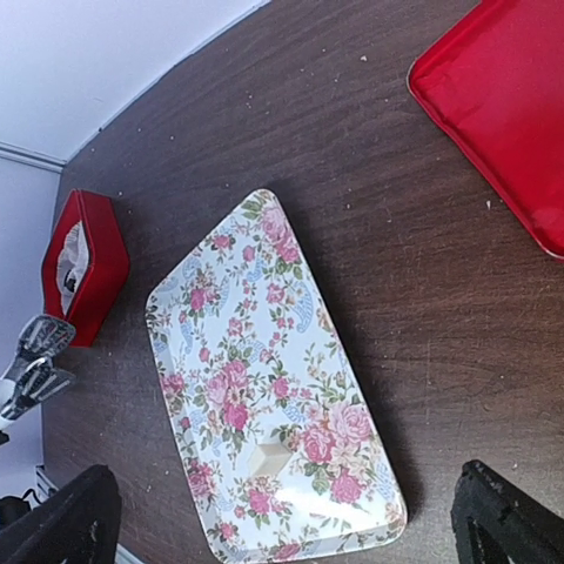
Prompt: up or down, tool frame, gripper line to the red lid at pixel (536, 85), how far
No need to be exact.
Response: 12 centimeters up in the wrist view.

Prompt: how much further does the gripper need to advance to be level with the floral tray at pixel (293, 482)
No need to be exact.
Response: Estimated 14 centimeters.

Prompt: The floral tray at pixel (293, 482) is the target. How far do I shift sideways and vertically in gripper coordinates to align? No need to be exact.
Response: You'd move 1 centimeter to the right and 17 centimeters down.

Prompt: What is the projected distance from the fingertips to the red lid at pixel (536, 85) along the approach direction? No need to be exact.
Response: 18 centimeters forward.

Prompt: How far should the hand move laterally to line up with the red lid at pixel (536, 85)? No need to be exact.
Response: My estimate is 17 centimeters to the right.

